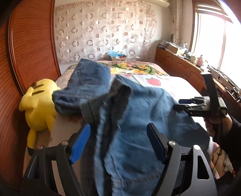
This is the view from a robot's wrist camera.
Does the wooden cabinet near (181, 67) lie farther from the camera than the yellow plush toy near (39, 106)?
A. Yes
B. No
A
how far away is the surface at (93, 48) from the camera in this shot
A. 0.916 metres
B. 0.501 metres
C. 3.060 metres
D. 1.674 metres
D
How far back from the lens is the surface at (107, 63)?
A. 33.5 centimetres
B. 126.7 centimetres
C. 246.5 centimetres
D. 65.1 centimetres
B
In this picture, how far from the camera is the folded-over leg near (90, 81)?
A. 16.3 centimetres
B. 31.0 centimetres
B
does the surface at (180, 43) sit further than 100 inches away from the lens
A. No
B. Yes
A
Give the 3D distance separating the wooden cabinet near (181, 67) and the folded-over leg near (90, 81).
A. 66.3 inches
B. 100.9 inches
A
